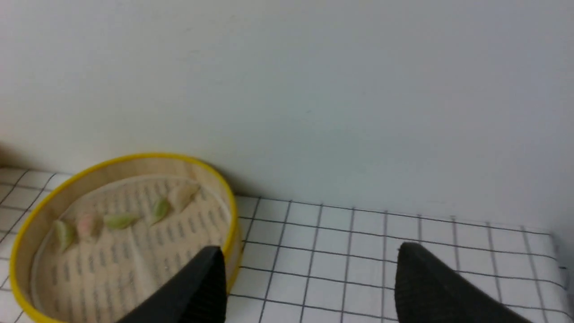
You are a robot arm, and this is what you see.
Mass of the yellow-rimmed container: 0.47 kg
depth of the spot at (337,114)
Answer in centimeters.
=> 47.8cm.
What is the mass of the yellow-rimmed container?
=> The yellow-rimmed container has a mass of 0.47 kg.
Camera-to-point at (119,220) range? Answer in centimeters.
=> 53.5cm.
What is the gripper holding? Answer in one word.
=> Nothing
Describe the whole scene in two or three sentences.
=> A round, shallow container with a yellow rim sits at the left, with several small green and tan or pinkish items inside it. Beside it is a white surface marked with a grid of dark lines, and a plain pale wall fills the background. Two dark, blurry gripper fingers show at the bottom edge.
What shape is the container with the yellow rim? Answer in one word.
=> Round
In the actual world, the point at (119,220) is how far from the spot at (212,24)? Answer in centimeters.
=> 28.5cm.
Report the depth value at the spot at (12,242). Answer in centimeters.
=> 53.4cm.
